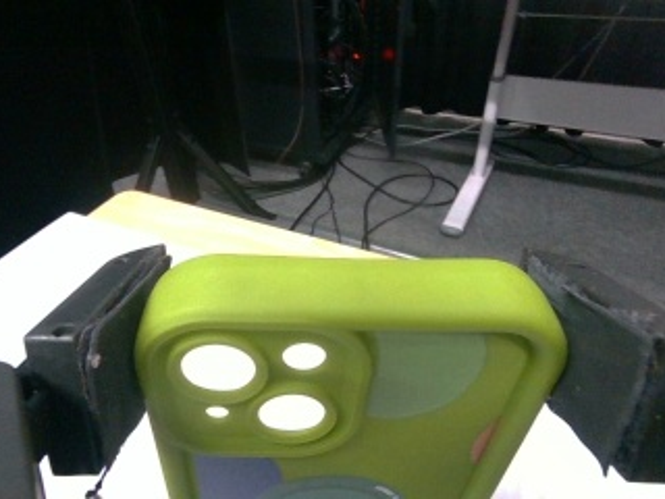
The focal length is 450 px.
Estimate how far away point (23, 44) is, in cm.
113.9
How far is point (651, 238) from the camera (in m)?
1.41
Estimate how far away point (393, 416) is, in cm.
8.5
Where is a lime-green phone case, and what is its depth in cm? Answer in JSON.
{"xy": [348, 379], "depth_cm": 7.7}
